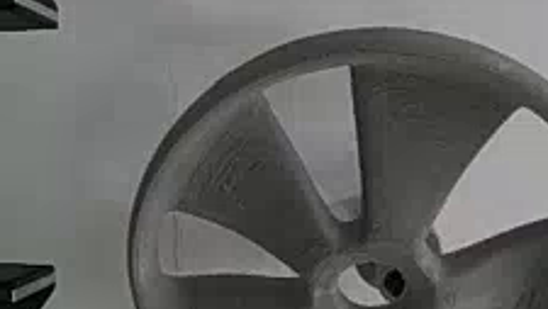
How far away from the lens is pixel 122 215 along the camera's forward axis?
501 mm

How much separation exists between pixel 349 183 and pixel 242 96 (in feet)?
0.73

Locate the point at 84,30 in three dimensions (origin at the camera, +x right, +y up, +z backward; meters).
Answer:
(-0.161, 0.105, -0.444)

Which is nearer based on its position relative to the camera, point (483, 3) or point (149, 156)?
point (483, 3)

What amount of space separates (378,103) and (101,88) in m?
0.28

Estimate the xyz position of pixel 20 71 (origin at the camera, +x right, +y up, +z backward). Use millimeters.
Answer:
(-223, 73, -461)

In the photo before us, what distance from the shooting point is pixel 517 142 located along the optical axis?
0.45 metres

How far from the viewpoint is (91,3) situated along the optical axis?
43.5cm

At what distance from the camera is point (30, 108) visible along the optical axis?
0.47m

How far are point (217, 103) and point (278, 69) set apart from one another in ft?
0.12

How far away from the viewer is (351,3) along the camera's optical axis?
41.8cm

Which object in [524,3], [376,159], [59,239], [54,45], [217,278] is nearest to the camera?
[376,159]

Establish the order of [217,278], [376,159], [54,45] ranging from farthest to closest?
1. [54,45]
2. [217,278]
3. [376,159]

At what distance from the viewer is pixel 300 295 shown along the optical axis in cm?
31.5

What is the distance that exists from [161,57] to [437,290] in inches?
11.34

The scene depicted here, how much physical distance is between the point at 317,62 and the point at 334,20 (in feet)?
0.61

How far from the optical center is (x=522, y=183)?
0.46 m

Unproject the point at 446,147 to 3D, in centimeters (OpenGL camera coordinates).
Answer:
(8.9, 0.4, -27.1)

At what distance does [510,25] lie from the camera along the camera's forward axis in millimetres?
414

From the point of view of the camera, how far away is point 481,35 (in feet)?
1.37

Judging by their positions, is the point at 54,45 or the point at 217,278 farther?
the point at 54,45

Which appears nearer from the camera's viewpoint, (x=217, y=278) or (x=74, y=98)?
(x=217, y=278)

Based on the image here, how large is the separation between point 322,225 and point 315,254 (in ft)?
0.06
